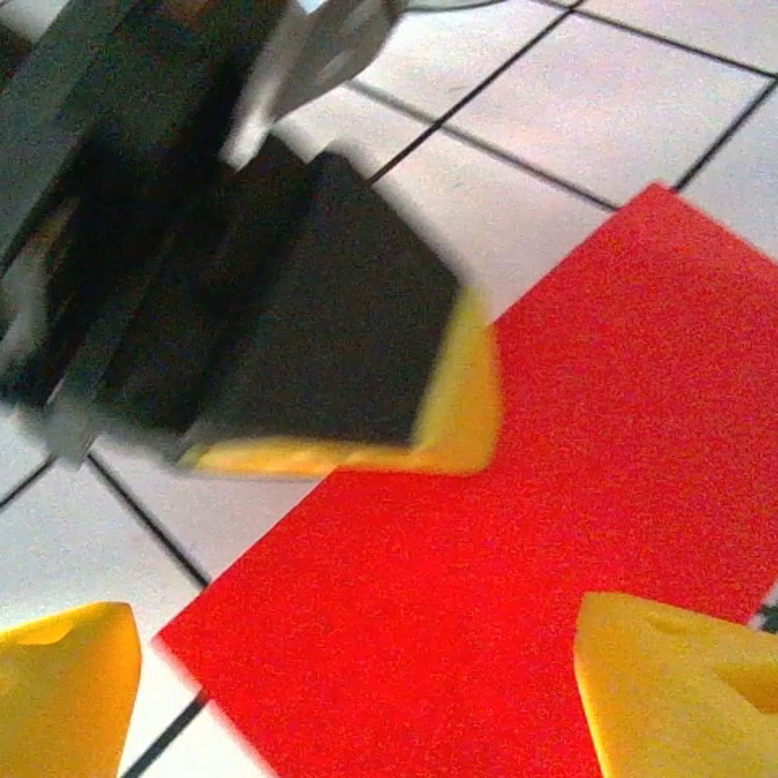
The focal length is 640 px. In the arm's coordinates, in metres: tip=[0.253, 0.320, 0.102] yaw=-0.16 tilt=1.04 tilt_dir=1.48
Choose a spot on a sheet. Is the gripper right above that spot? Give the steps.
Sheet: pixel (550, 537)
Where the gripper would land: (372, 668)
Gap right in the picture ≈ 0.038 m
Gap up in the picture ≈ 0.026 m
Picture right, in the arm's axes = (cos(yaw), sin(yaw)) = (cos(-0.16), sin(-0.16)) = (0.987, -0.159)
Picture up, in the arm's axes = (-sin(yaw), cos(yaw)) = (0.159, 0.987)
Move = gap right × picture right + gap up × picture up = 0.038 × (0.987, -0.159) + 0.026 × (0.159, 0.987) = (0.042, 0.020) m
Goal = tip + move = (0.253, 0.320) + (0.042, 0.020) = (0.295, 0.340) m
Distance to move = √(0.042² + 0.020²) = 0.047 m
Lined up (within 0.02 m)? 0.047 ≥ 0.02, so no
